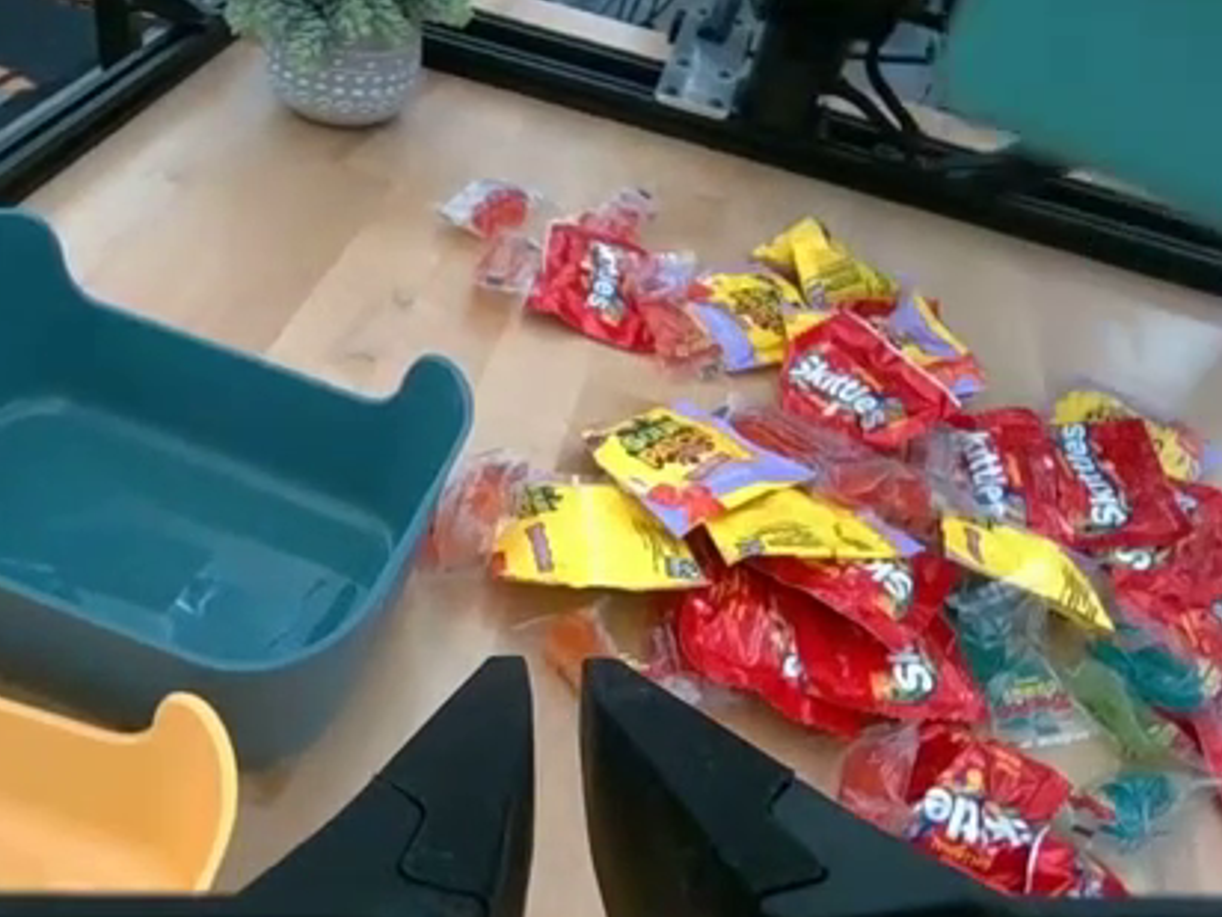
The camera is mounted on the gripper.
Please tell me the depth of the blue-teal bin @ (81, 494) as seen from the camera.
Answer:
Somewhere near 35.8 centimetres.
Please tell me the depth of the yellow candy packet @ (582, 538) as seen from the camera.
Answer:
Somewhere near 36.2 centimetres.
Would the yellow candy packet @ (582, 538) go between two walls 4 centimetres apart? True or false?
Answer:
false
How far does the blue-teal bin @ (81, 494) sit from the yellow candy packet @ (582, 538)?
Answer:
Somewhere around 18.8 centimetres.
